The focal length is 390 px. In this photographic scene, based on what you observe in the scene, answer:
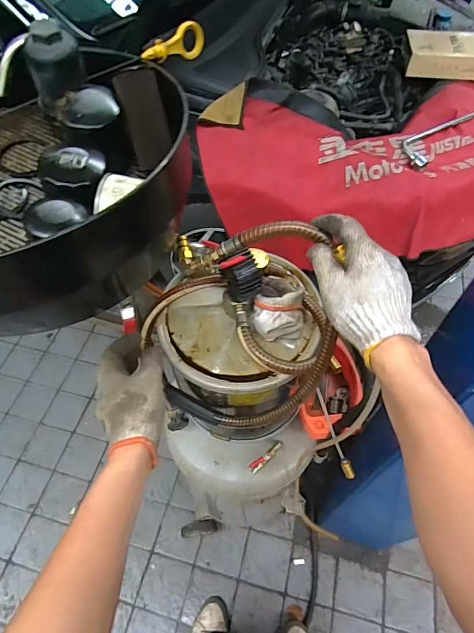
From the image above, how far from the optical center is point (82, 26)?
0.949 m

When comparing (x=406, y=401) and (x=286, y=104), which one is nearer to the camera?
(x=406, y=401)

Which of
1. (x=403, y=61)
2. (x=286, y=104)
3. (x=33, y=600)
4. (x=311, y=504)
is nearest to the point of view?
(x=33, y=600)

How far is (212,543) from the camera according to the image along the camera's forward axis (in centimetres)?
132.0

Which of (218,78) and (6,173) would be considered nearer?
(6,173)

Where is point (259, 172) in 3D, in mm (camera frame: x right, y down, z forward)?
(57, -362, 982)

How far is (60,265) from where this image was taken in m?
0.398

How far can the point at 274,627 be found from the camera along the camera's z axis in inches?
45.87

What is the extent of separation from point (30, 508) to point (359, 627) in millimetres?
1149

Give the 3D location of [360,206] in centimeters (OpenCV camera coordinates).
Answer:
(31.3, -27.8, 98.8)

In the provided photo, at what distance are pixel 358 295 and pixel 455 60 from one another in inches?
45.96

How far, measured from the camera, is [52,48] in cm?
41.2

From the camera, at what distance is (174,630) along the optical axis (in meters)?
1.178

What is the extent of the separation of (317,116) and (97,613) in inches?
43.53

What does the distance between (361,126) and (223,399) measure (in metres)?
1.052

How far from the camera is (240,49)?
108.0cm

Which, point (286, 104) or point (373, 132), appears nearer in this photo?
point (286, 104)

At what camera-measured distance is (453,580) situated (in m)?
0.321

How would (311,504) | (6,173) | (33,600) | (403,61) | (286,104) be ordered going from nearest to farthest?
(33,600)
(6,173)
(286,104)
(403,61)
(311,504)

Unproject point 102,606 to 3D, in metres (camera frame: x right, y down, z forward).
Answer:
(-0.123, 0.265, 0.358)

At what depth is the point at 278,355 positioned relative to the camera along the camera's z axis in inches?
21.71

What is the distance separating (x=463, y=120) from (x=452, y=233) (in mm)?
320

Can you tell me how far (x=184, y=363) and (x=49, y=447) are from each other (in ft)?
4.141
